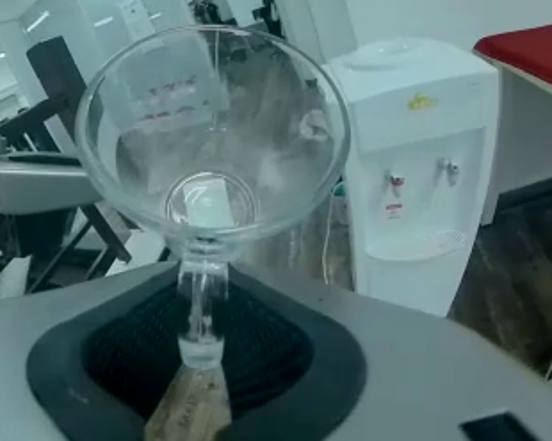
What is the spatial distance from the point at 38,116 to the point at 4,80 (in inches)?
121.61

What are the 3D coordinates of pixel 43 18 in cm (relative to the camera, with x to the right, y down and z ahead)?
(-278.6, -232.3, 180.9)

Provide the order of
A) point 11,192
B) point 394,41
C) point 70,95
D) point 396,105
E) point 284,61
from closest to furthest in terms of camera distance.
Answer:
point 284,61
point 11,192
point 396,105
point 394,41
point 70,95

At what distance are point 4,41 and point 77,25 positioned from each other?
3.778 ft

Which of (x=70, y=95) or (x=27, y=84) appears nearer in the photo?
(x=70, y=95)

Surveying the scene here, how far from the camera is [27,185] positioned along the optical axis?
12.3cm

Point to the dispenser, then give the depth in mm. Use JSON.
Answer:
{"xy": [421, 153], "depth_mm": 487}

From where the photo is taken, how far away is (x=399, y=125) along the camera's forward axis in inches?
16.88

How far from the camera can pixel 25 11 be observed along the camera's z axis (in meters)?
1.678

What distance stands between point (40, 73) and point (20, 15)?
2.972 m

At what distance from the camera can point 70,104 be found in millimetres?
872

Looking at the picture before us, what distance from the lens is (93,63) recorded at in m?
2.307

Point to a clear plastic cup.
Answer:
(207, 136)

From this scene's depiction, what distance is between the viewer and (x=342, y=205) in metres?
1.246

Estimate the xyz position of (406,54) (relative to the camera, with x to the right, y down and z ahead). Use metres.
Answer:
(0.260, -0.282, 0.431)

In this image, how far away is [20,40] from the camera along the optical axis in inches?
74.60

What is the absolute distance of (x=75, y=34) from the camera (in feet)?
6.658

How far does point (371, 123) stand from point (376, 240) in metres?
0.313

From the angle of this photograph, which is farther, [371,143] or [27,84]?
[27,84]
